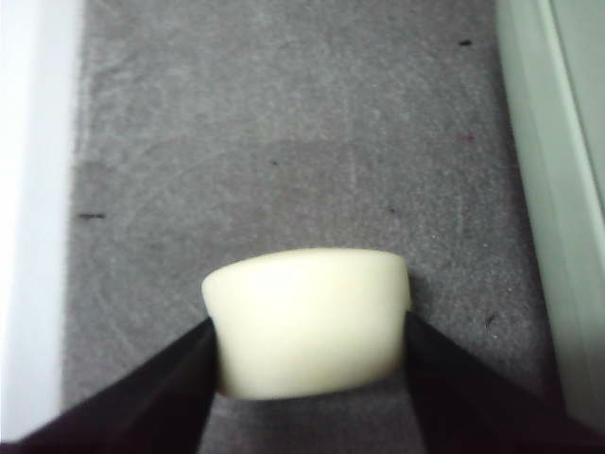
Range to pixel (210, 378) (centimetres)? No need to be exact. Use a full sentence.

From the lens, pixel (210, 378) is about 11 centimetres away.

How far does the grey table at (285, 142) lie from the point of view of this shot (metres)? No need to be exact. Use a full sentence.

The camera sees the grey table at (285, 142) at a depth of 0.15 metres.

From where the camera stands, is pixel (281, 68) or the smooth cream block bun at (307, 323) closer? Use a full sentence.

Of pixel (281, 68) and the smooth cream block bun at (307, 323), the shallower in depth is the smooth cream block bun at (307, 323).

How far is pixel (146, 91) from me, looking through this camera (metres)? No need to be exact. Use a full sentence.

In this image, the depth of pixel (146, 91) is roughly 0.16 metres.

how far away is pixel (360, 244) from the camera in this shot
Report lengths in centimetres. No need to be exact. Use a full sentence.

In camera coordinates, pixel (360, 244) has a depth of 15 centimetres.

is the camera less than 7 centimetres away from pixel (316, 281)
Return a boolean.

False

